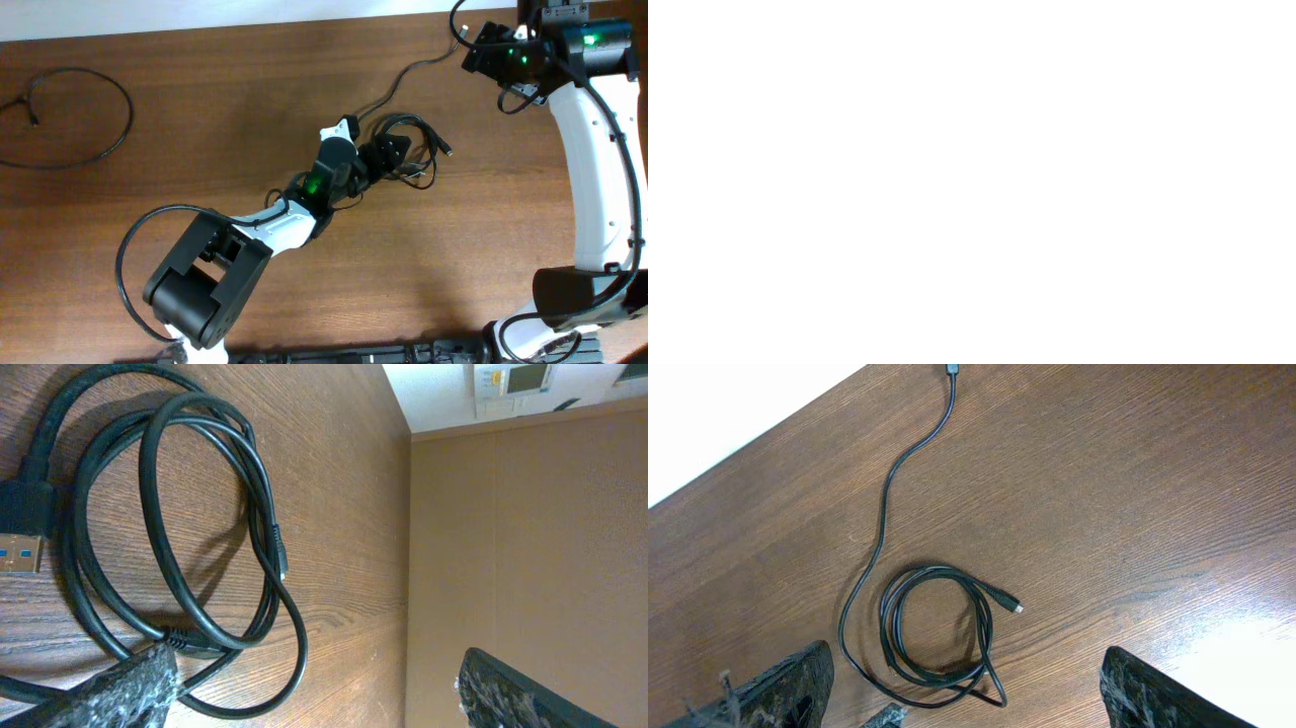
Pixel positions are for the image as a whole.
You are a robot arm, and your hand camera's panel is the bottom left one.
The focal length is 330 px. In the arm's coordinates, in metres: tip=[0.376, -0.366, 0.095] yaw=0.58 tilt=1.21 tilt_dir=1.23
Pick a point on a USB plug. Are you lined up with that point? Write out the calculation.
USB plug: pixel (21, 551)
Where the gripper would land if lowered straight down: (105, 638)
Offset right in the picture: about -0.034 m
Offset up in the picture: about 0.033 m
Picture right, in the arm's axes = (cos(yaw), sin(yaw)) = (cos(0.58), sin(0.58)) = (0.836, 0.548)
Picture up, in the arm's axes = (-sin(yaw), cos(yaw)) = (-0.548, 0.836)
Move = offset right * picture right + offset up * picture up = -0.034 * (0.836, 0.548) + 0.033 * (-0.548, 0.836) = (-0.047, 0.009) m
New position = tip + move = (0.376, -0.366) + (-0.047, 0.009) = (0.329, -0.357) m
Length of the move = sqrt((-0.047)^2 + 0.009^2) = 0.048 m
Lined up (within 0.02 m)? 0.048 >= 0.02, so no
